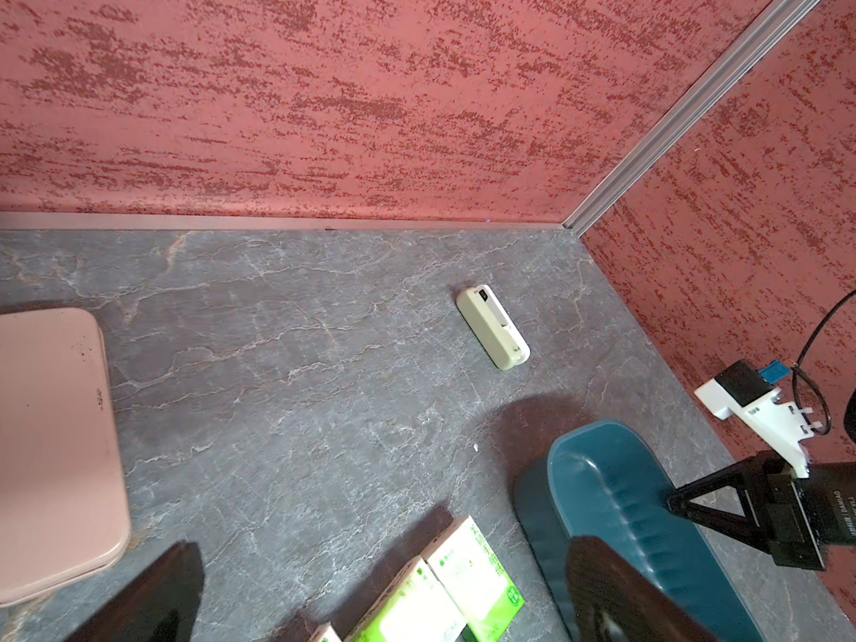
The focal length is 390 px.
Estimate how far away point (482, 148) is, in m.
0.518
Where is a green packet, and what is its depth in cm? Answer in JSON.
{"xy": [460, 558], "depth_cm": 29.8}
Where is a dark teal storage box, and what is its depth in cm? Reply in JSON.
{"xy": [597, 489], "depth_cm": 43.2}
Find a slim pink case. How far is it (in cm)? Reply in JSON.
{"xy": [45, 493], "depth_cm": 21.7}
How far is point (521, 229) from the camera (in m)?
0.657
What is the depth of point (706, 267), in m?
0.628
